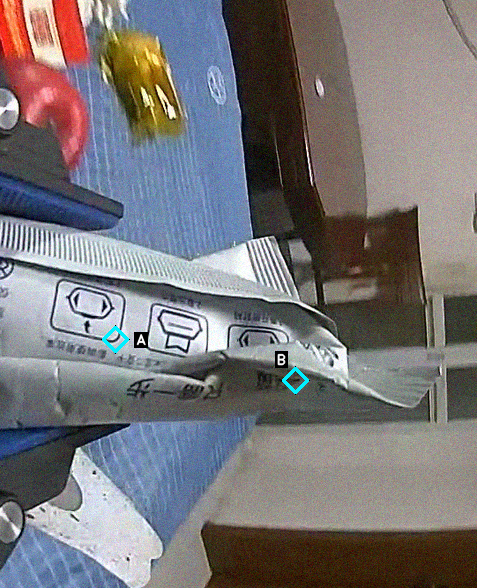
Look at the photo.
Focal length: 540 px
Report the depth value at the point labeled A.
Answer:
It's about 9.4 cm away.
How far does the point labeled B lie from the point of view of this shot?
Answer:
Maybe 10.2 cm.
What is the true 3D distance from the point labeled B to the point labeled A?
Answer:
Just about 3.5 cm.
